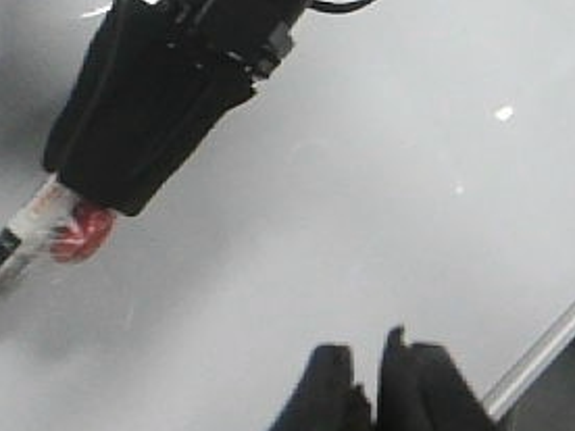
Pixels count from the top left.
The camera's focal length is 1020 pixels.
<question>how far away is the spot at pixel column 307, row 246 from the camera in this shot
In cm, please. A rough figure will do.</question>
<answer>52 centimetres</answer>
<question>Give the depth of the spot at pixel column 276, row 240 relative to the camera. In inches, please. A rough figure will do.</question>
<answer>20 inches</answer>
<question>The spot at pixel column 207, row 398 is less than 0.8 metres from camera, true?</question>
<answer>yes</answer>
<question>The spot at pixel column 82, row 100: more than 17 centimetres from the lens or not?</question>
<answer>yes</answer>
